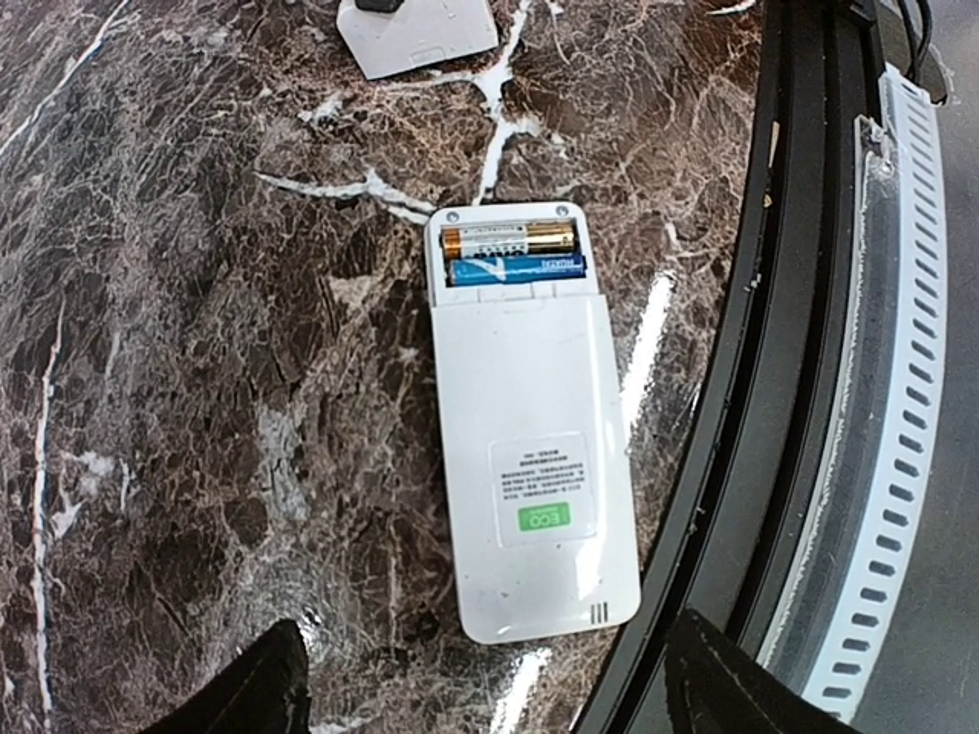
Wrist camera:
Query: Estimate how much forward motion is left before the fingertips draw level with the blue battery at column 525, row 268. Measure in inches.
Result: 3.8 in
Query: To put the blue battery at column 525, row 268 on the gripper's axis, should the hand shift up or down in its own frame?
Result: Up
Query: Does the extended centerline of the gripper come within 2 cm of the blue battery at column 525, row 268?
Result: No
